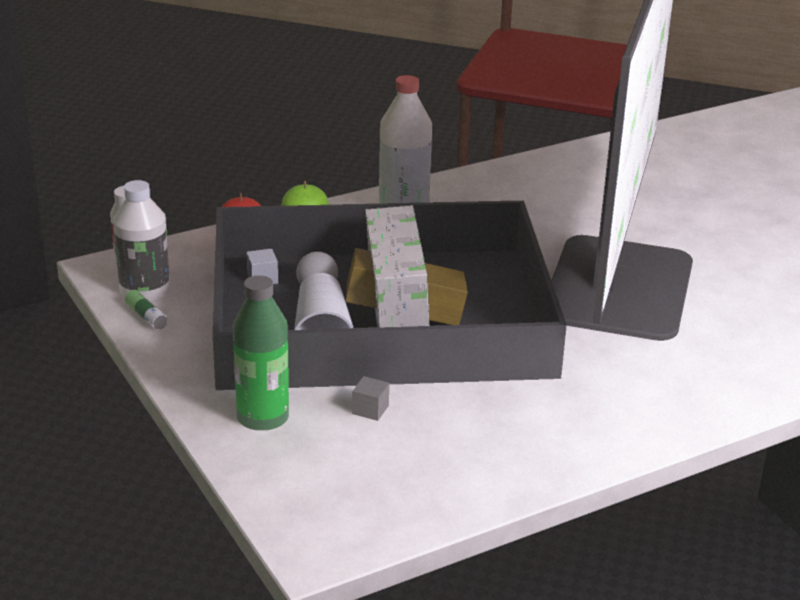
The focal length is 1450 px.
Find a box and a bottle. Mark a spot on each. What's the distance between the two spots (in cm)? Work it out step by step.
Box: at (397, 267), depth ≈ 169.2 cm
Bottle: at (141, 244), depth ≈ 176.6 cm
Offset in the image plane ≈ 31.3 cm
Depth offset = 176.6 - 169.2 = 7.4 cm
Straight-line distance = √(offset in the image plane² + depth offset²) = √(31.3² + 7.4²) = 32.2 cm
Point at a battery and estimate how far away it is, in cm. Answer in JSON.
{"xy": [146, 309], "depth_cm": 175.8}
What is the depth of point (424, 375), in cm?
166.8
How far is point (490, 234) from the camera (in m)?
1.917
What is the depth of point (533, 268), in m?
1.810
